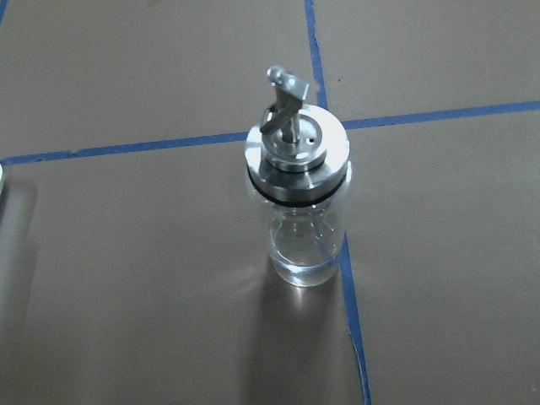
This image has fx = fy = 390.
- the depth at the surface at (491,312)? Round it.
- around 31 centimetres
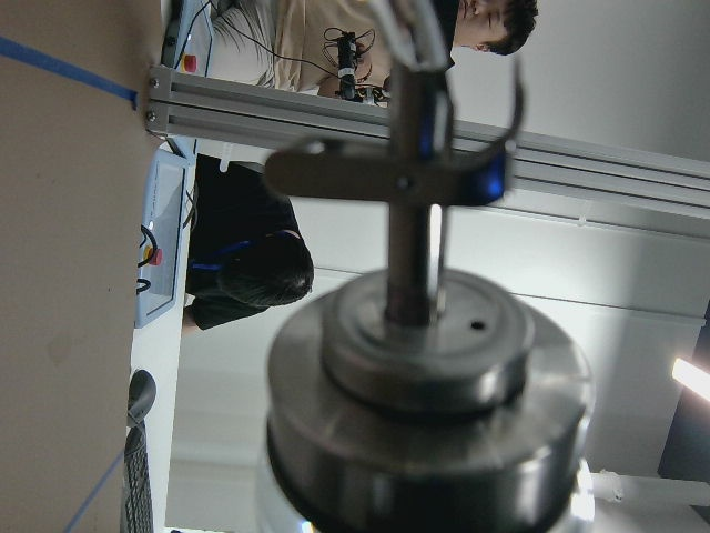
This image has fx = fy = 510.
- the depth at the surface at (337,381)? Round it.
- around 14 centimetres
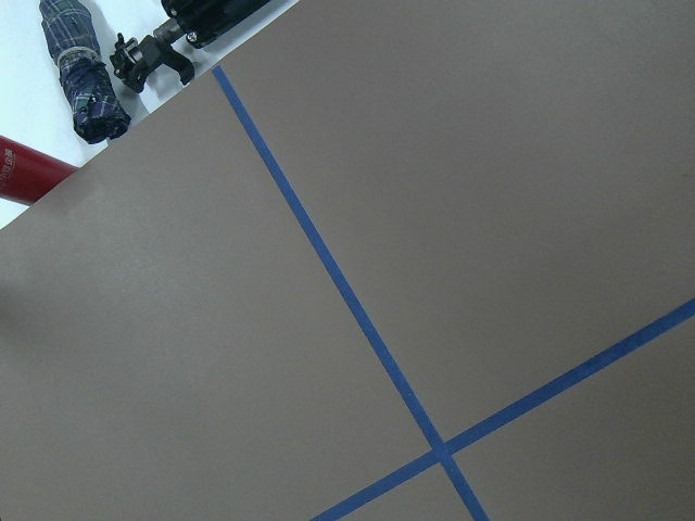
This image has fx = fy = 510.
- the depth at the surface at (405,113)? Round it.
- around 43 centimetres
